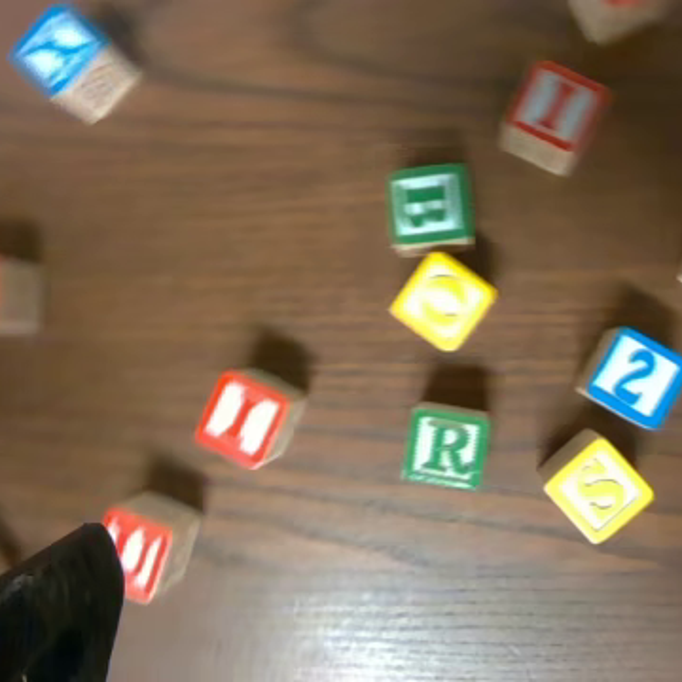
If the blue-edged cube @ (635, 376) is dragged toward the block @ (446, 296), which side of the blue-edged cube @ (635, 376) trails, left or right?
right

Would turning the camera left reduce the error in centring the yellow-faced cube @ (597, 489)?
no

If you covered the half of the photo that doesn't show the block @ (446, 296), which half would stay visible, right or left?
right

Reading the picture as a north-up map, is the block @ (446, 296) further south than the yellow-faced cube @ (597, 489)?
no

